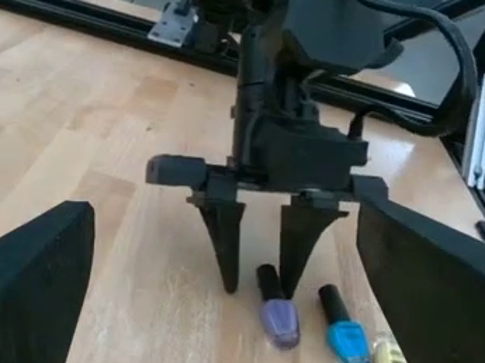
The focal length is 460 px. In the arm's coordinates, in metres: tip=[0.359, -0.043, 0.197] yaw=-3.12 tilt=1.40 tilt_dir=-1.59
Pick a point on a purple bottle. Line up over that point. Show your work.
Purple bottle: at (277, 310)
Going straight down, the gripper lands: below the image
Offset right in the image ≈ 0.103 m
Offset up in the image ≈ 0.128 m
Image right, in the arm's axes = (cos(yaw), sin(yaw)) = (cos(-3.12), sin(-3.12)) = (-1.000, -0.022)
Image up, in the arm's axes = (-sin(yaw), cos(yaw)) = (0.022, -1.000)
Move = offset right × image right + offset up × image up = 0.103 × (-1.000, -0.022) + 0.128 × (0.022, -1.000) = (-0.100, -0.130) m
Goal = tip + move = (0.359, -0.043) + (-0.100, -0.130) = (0.259, -0.173) m
Length of the move = √((-0.100)² + (-0.130)²) = 0.164 m
Lined up before moving (within 0.02 m)? 0.164 ≥ 0.02, so no
